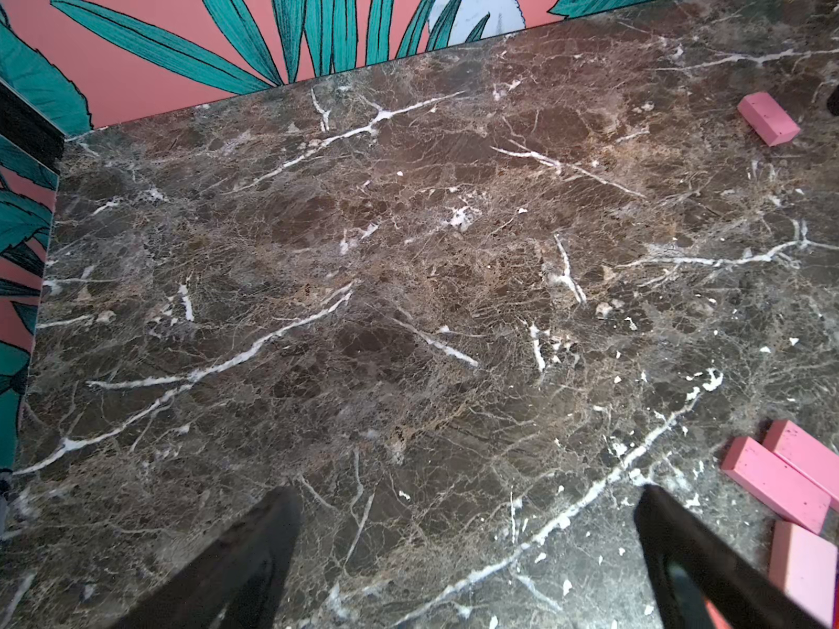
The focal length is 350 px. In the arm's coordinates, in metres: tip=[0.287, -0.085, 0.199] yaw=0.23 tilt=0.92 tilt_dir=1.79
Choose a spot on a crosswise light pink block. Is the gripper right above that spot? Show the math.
Crosswise light pink block: at (789, 442)
Spot straight below the gripper: (464, 492)
Offset right in the image ≈ 0.241 m
Offset up in the image ≈ 0.030 m
Image right, in the arm's axes = (cos(yaw), sin(yaw)) = (cos(0.23), sin(0.23)) = (0.974, 0.228)
Image up, in the arm's axes = (-sin(yaw), cos(yaw)) = (-0.228, 0.974)
Move = offset right * image right + offset up * image up = 0.241 * (0.974, 0.228) + 0.030 * (-0.228, 0.974) = (0.228, 0.084) m
New position = tip + move = (0.287, -0.085) + (0.228, 0.084) = (0.515, -0.001) m
Distance to move = sqrt(0.228^2 + 0.084^2) = 0.243 m
Lined up (within 0.02 m)? 0.243 >= 0.02, so no
